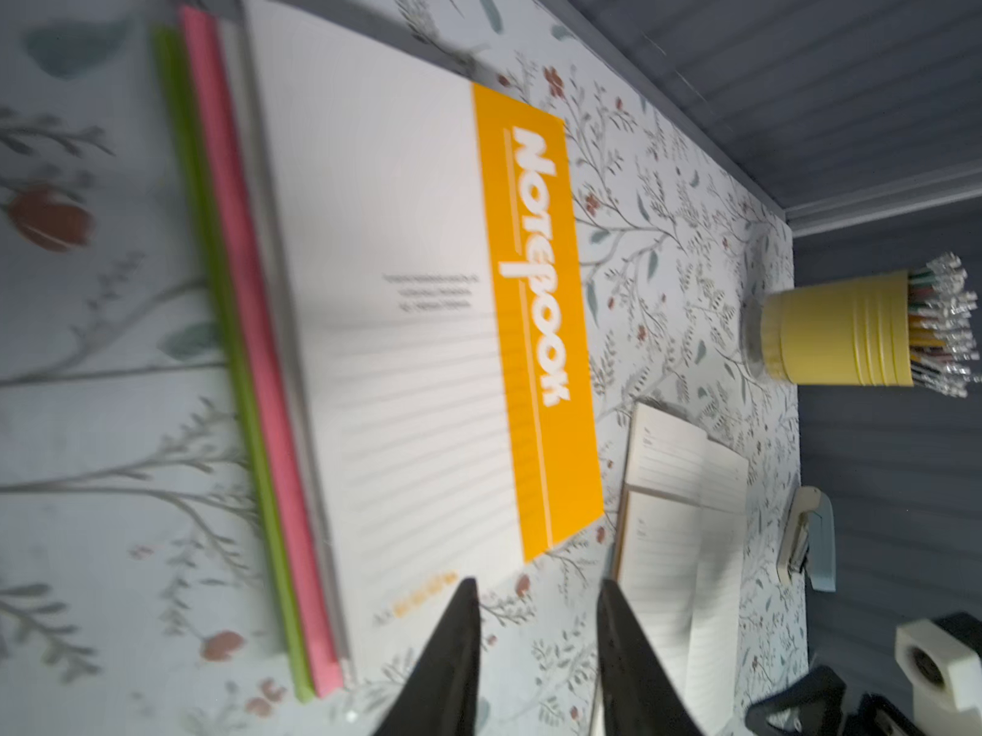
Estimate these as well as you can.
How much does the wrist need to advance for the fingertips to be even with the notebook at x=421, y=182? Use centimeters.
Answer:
11
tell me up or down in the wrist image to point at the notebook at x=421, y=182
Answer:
up
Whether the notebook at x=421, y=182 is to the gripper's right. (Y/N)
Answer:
N
